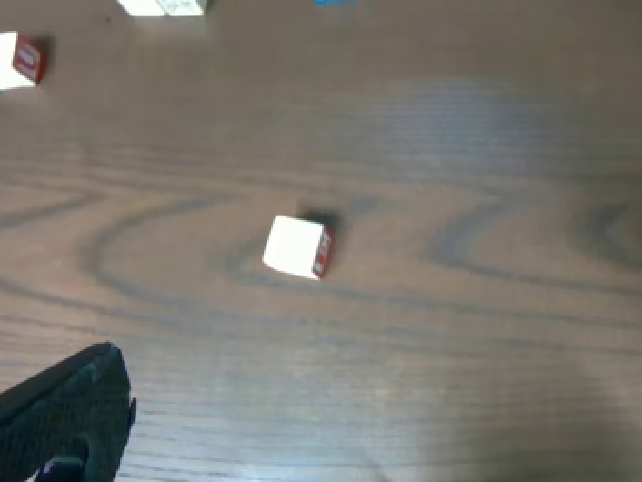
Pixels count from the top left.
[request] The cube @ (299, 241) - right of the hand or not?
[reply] No
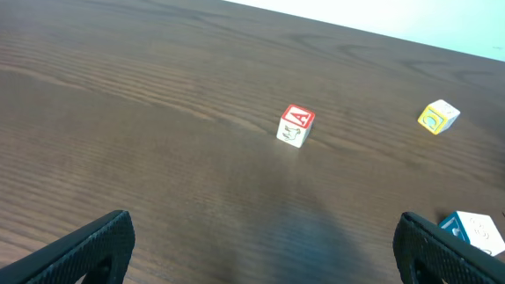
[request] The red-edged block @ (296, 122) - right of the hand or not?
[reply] Yes
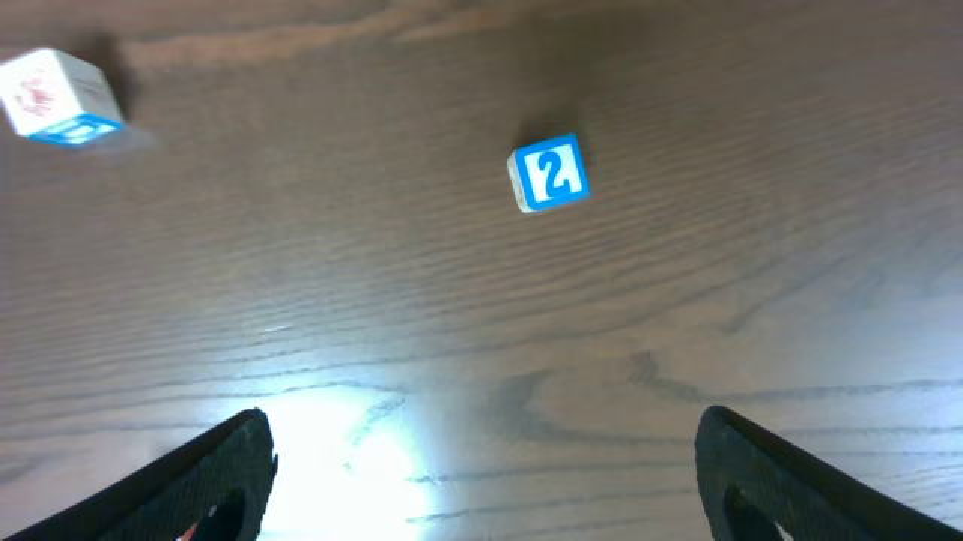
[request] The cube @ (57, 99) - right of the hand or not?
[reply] No
